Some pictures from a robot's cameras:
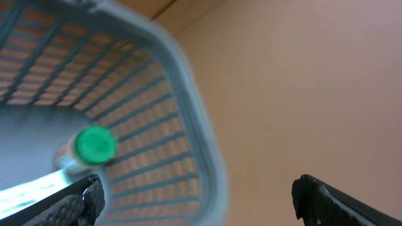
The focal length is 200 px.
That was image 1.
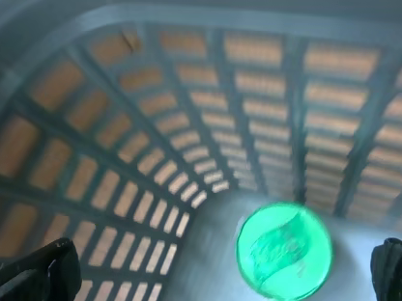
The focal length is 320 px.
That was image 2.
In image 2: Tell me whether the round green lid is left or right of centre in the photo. right
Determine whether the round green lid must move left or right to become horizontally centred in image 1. right
